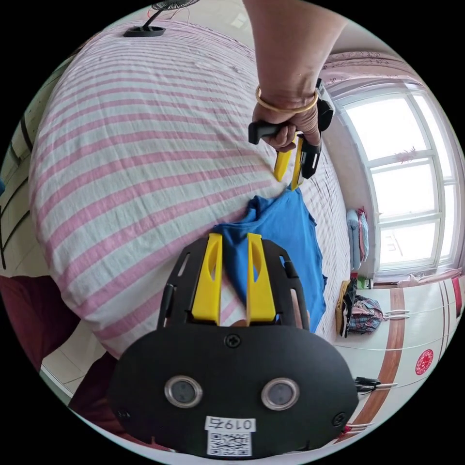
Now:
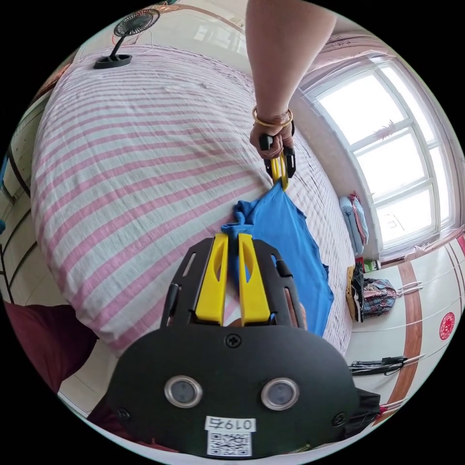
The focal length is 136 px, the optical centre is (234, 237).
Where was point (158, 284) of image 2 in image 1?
[155, 275]
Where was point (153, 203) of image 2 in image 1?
[163, 181]
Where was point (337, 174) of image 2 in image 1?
[350, 186]
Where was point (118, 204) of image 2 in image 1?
[121, 176]
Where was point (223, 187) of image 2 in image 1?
[241, 177]
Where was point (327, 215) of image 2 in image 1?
[334, 226]
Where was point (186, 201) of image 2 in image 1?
[199, 185]
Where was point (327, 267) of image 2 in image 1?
[325, 278]
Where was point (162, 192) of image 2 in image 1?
[175, 171]
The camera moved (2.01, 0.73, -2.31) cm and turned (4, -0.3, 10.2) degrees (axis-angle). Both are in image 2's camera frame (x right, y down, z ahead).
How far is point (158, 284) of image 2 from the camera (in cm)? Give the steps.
Same point in image 1: (155, 275)
Lens distortion: too large to triangulate
Depth by eye ≈ 15.5 cm
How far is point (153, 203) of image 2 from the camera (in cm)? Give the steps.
Same point in image 1: (163, 181)
Lens distortion: too large to triangulate
Depth by eye ≈ 18.0 cm
